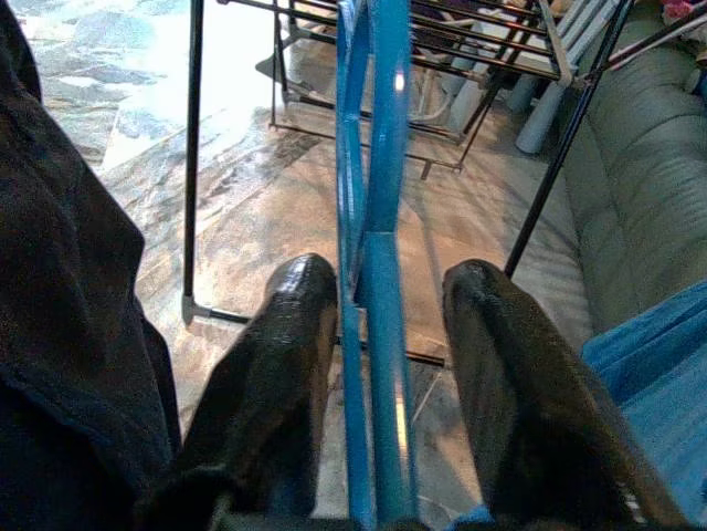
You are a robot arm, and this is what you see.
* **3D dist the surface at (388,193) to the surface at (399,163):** 0.6 centimeters.
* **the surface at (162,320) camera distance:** 80.2 centimeters.
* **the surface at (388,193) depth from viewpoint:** 8.9 centimeters.
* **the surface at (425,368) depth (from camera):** 83.2 centimeters.
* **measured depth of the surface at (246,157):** 107.7 centimeters.
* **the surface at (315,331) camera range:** 8.0 centimeters.
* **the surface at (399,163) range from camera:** 8.7 centimeters.
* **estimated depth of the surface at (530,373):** 6.3 centimeters.
